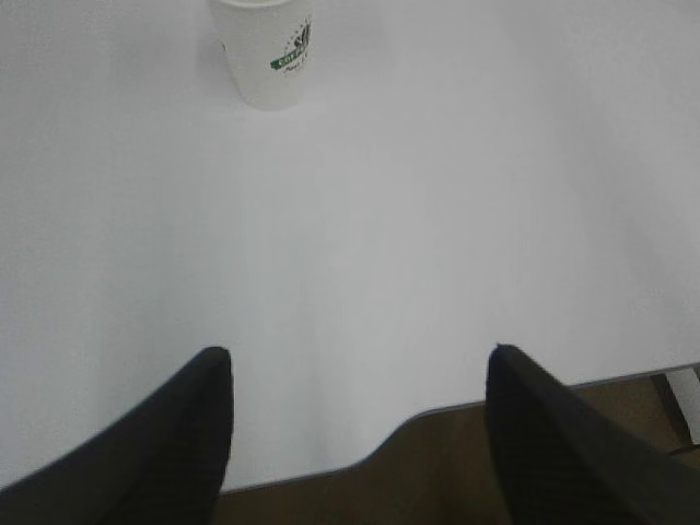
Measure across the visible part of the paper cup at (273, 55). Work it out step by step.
True size ≈ 6.0 cm
Edge pixels: (226, 55), (307, 55)
Apparent size = 307 - 226 = 81 px
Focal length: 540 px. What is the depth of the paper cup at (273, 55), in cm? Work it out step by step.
Depth = focal length · true size / apparent size = 540 · 6.0 / 81 = 40.0 cm
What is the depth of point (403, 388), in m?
0.342
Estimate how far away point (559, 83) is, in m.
0.472
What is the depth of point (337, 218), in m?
0.403
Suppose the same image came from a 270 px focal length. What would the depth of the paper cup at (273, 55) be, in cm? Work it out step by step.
Depth = focal length · true size / apparent size = 270 · 6.0 / 81 = 20.0 cm
